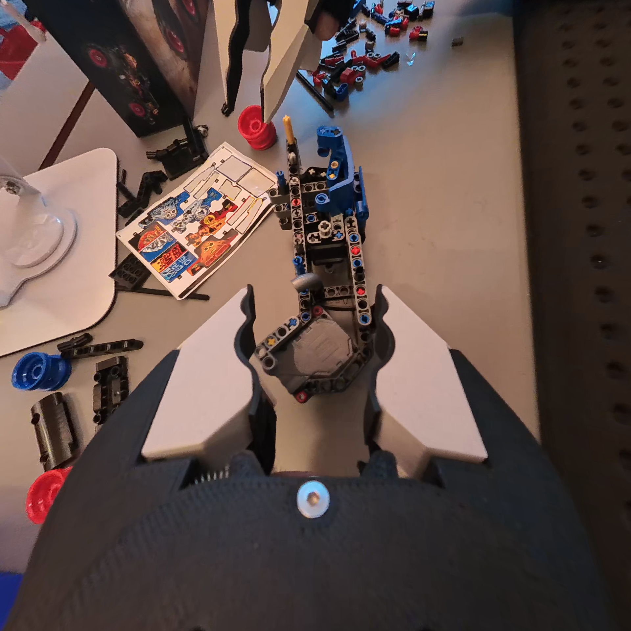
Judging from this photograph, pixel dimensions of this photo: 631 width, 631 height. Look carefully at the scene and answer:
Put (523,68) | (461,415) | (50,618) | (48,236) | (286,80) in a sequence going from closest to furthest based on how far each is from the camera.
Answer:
(50,618)
(461,415)
(286,80)
(523,68)
(48,236)

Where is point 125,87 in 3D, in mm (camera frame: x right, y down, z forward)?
(-189, -225, 262)

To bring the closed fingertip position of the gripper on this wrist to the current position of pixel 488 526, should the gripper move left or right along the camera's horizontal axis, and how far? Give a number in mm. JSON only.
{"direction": "right", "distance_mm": 30}

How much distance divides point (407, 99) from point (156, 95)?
0.830 feet

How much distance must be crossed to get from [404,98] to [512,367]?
0.851 ft

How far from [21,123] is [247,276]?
0.44 m

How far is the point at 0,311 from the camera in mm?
257

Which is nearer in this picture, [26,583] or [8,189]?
[26,583]

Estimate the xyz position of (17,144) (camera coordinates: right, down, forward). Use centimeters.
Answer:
(-39.4, -22.6, 35.0)

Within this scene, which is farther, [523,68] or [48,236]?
[48,236]

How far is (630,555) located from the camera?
0.390ft

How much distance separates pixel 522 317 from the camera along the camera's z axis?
0.576 ft

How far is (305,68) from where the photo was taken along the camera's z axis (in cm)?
21.5

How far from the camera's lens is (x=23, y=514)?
0.19 m

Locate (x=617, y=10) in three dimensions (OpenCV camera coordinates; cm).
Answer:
(24.4, -24.7, 21.4)

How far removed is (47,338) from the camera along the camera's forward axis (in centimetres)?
23.7

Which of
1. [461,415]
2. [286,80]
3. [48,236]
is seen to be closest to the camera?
[461,415]

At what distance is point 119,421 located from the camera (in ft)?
0.22

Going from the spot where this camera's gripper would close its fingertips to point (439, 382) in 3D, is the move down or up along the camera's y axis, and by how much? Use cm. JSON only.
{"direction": "down", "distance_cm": 3.5}

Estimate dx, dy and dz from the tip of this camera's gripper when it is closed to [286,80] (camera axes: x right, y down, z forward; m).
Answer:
(-0.022, -0.161, 0.046)

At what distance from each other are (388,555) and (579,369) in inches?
6.67

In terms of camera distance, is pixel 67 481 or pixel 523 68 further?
pixel 523 68

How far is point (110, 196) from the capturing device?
28.1cm

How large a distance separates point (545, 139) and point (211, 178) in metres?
0.28

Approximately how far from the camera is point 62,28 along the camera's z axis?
8.64 inches

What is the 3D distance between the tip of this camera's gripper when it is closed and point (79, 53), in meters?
0.31

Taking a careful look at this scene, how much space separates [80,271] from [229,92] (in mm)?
213
